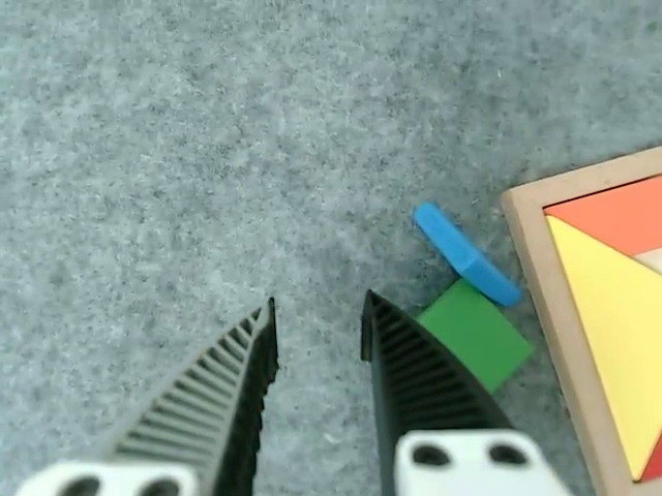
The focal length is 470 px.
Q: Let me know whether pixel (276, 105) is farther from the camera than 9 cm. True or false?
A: true
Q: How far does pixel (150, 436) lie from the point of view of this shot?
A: 8.3 cm, roughly.
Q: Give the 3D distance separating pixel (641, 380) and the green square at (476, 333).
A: About 6.1 cm apart.
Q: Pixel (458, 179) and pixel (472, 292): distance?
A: Looks like 4.5 cm.
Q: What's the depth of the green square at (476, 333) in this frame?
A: Estimated at 16.3 cm.
